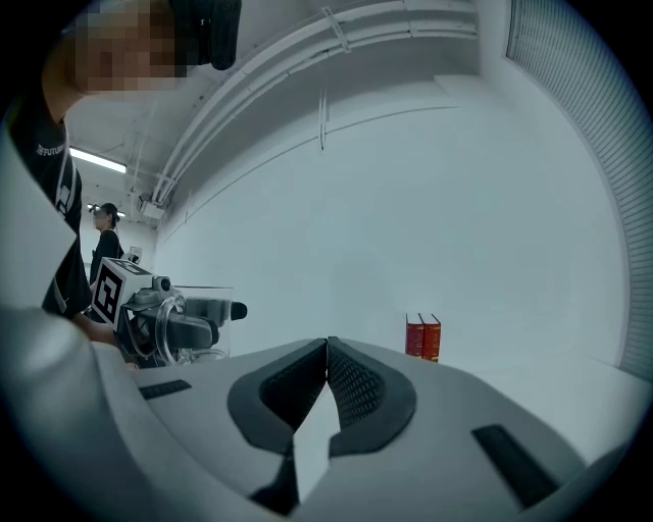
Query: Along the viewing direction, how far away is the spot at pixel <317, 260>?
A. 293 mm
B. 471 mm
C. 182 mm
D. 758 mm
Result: D. 758 mm
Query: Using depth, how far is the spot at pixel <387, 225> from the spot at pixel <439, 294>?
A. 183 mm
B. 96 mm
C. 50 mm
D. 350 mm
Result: D. 350 mm
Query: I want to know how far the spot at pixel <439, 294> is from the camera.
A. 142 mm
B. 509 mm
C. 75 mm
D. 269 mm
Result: B. 509 mm
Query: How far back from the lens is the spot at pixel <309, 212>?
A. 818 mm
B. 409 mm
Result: A. 818 mm
